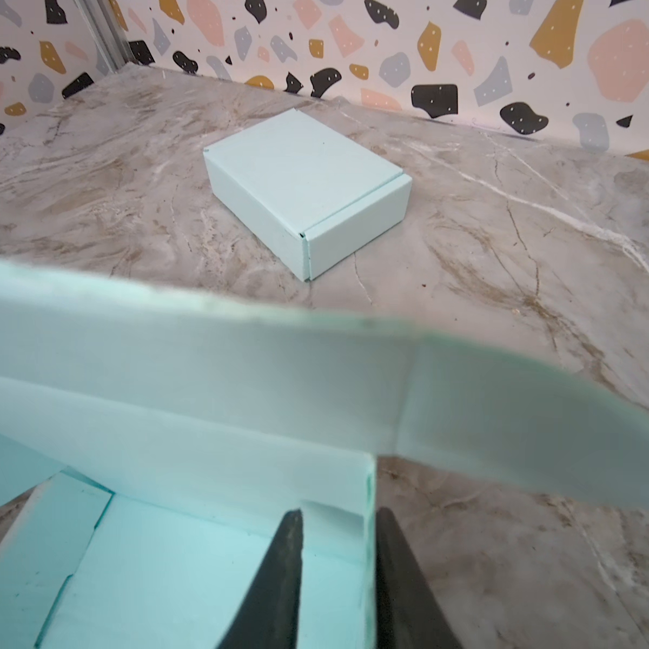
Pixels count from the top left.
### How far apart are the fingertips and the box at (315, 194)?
The fingertips are 226 millimeters from the box at (315, 194).

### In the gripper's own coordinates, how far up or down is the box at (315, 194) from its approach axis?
The up/down move of the end effector in its own frame that lines it up with the box at (315, 194) is 43 millimeters up.

